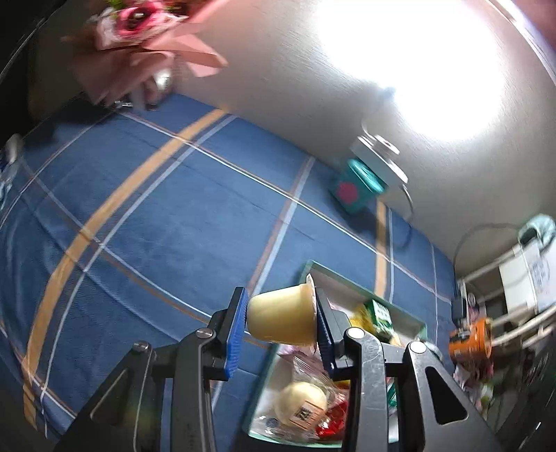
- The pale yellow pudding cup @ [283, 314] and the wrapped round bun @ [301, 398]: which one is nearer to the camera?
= pale yellow pudding cup
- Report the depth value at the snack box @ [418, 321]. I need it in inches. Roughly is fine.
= 13
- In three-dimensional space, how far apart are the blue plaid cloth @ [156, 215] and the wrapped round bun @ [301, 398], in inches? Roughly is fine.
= 11
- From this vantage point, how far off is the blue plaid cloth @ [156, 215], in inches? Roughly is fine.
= 10
